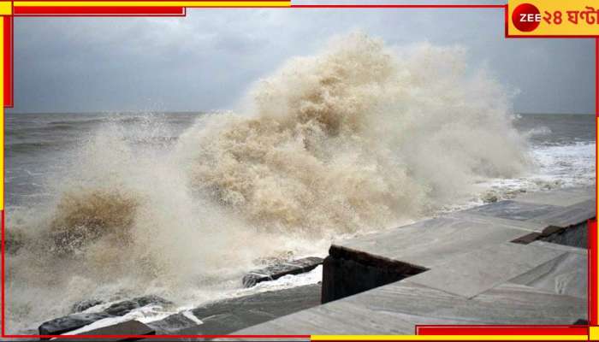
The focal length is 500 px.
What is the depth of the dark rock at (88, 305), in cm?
427.7
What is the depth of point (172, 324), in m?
3.562
